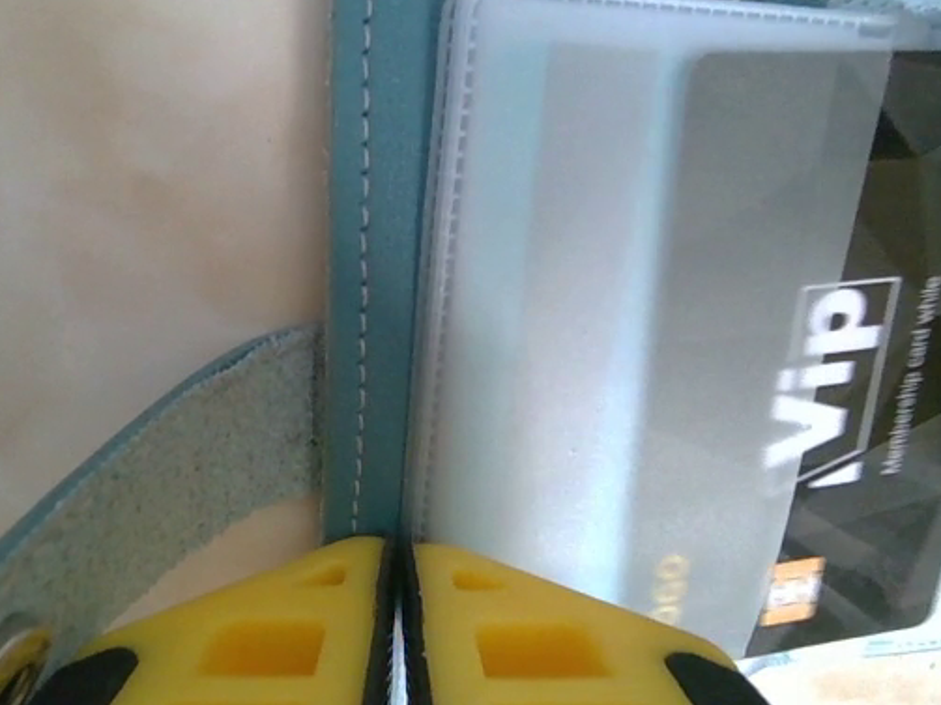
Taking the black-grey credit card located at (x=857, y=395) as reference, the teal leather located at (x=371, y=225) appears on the left side in the photo.
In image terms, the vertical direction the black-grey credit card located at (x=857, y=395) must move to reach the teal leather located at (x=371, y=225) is up.
